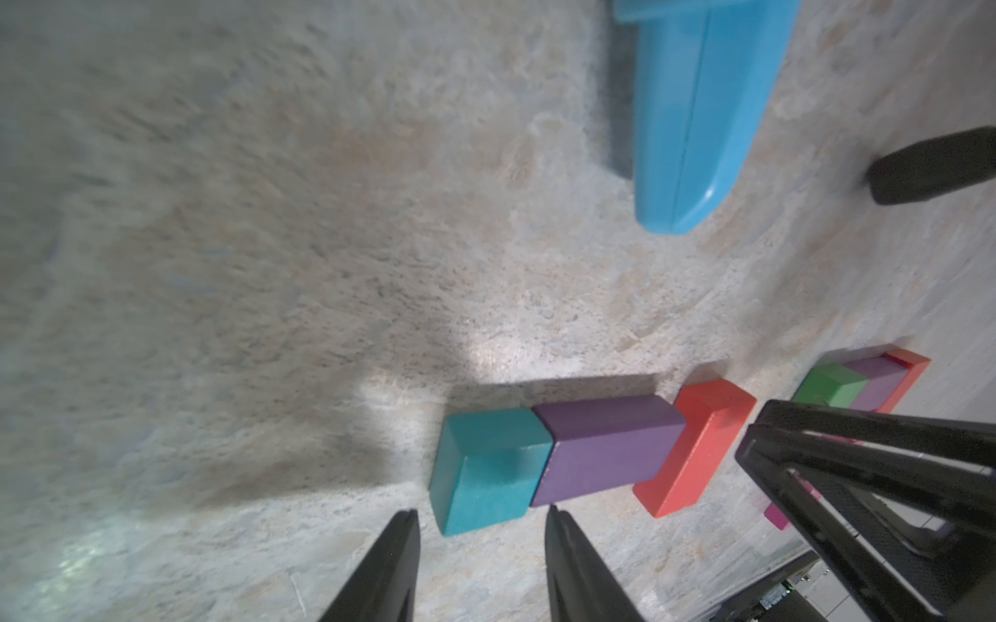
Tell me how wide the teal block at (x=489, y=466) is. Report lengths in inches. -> Around 1.3 inches.
